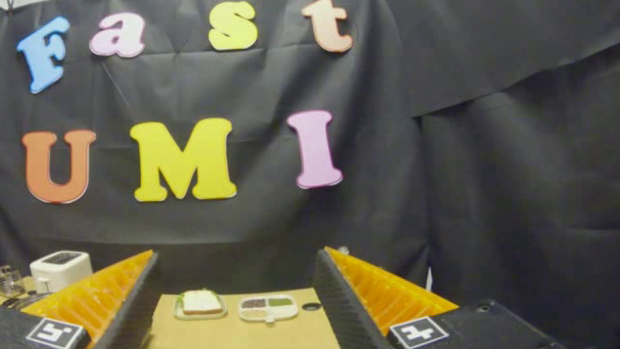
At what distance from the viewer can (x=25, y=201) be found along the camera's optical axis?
0.818 metres

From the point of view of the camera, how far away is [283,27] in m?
1.161

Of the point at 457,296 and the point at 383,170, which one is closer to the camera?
the point at 457,296

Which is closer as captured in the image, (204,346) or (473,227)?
(204,346)

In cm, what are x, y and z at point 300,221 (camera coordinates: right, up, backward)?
(-3.0, -19.6, -114.3)

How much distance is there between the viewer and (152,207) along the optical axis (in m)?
0.989

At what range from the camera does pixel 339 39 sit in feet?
4.000

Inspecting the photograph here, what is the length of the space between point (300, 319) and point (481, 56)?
101.2 centimetres

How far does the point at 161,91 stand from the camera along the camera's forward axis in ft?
3.331

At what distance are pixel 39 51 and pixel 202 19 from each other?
0.742 meters

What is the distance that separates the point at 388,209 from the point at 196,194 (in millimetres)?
728

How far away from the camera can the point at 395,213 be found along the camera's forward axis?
1.205 metres

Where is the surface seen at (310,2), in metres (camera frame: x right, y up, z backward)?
(0.045, 0.848, -1.202)

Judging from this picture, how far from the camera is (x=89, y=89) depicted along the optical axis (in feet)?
3.045

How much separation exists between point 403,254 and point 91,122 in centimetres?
133.7

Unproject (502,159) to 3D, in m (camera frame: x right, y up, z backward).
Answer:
(0.598, 0.025, -0.827)

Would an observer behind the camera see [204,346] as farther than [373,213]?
No

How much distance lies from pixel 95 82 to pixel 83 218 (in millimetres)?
598

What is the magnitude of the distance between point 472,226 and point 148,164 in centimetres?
114.9

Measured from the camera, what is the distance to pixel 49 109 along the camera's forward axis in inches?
34.22

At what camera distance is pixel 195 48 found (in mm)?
1059
